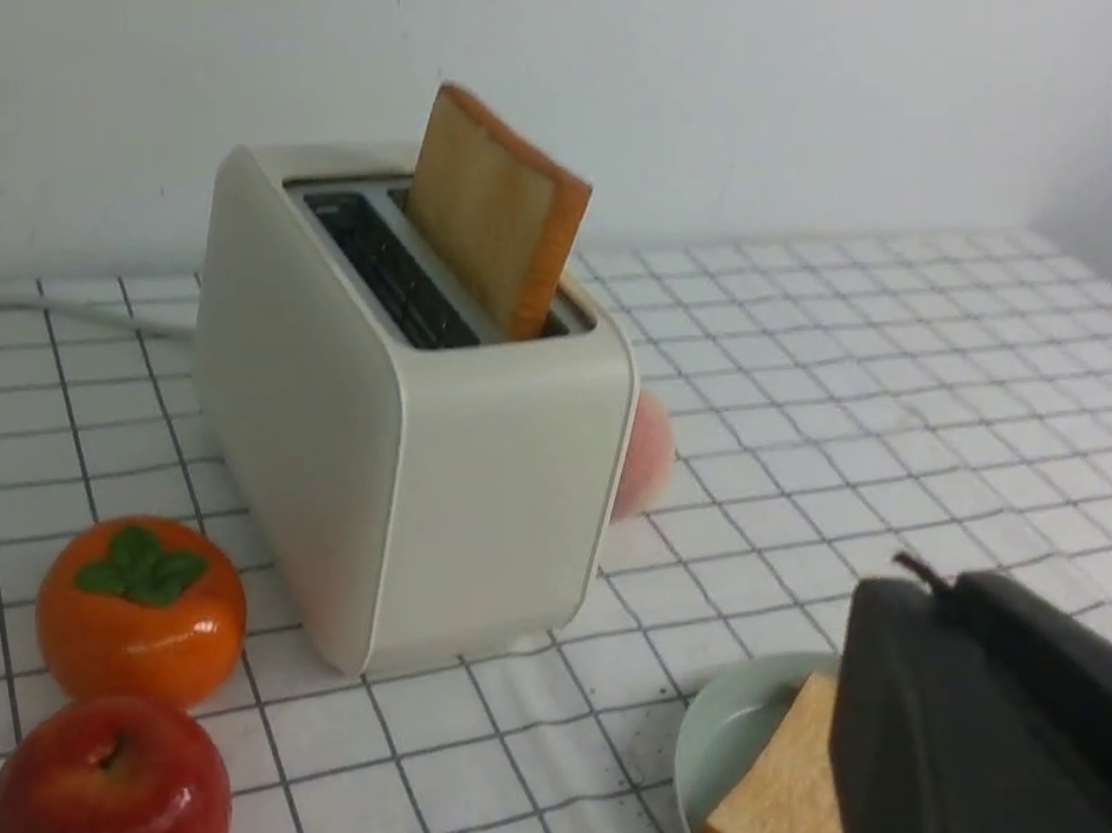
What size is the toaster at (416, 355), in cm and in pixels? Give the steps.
Real span ≈ 24.2 cm
Opposite edges: (416, 146), (416, 669)
Apparent span = 669 - 146 = 523 px
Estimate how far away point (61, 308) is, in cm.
73.3
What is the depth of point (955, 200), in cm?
104.4
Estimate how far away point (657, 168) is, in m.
0.905
